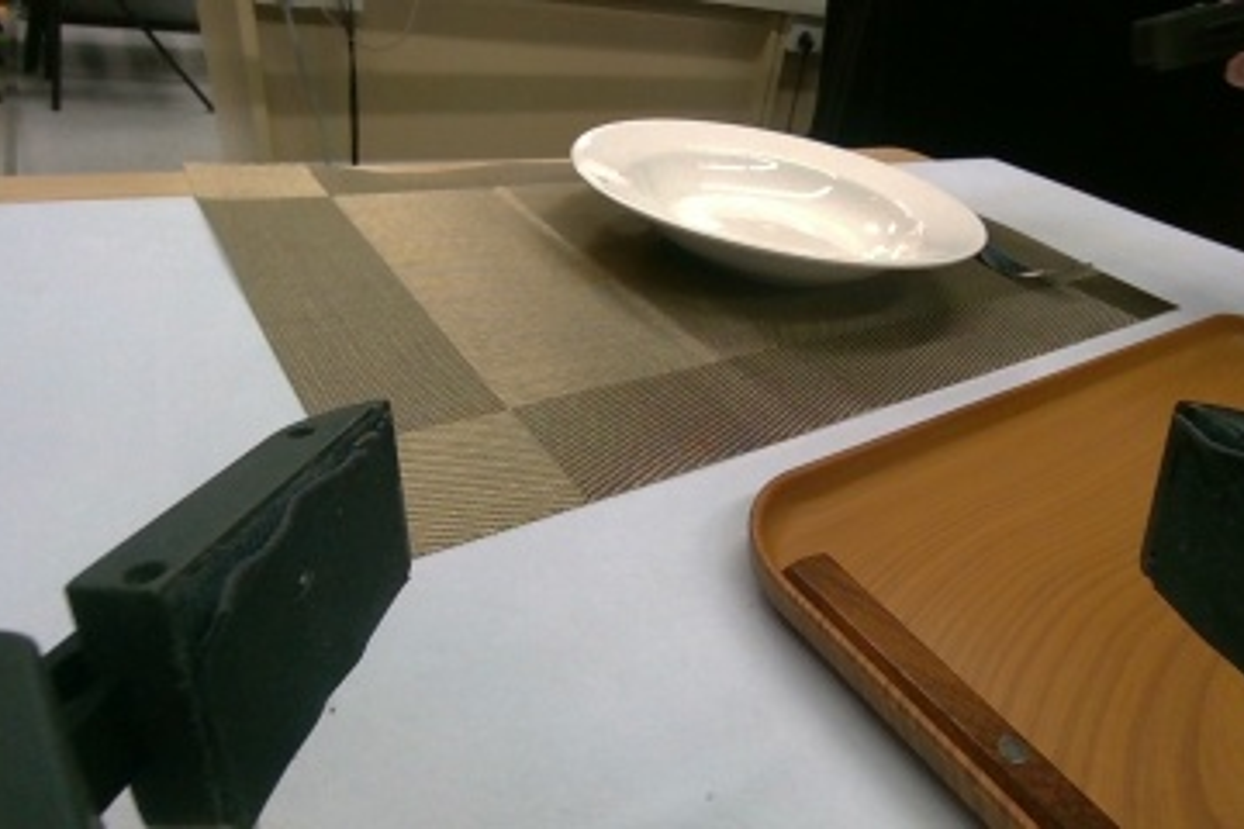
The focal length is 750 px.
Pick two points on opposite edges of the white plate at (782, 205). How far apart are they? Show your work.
Actual size ~ 19.7 cm
Edge pixels: (570, 155), (969, 255)
Size in pixels = sqrt((969 - 570)**2 + (255 - 155)**2) = 411 px
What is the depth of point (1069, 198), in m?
0.63
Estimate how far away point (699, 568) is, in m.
0.20
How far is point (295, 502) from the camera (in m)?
0.07
